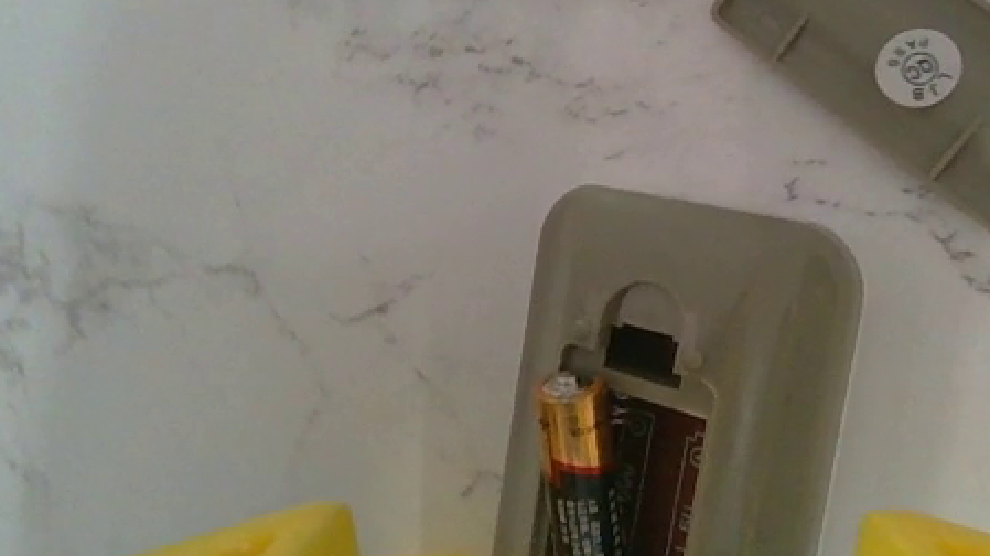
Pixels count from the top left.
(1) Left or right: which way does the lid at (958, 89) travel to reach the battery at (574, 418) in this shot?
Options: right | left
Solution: left
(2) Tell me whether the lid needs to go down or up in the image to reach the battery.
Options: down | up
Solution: down
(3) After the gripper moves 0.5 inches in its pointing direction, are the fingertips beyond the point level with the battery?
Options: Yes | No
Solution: No
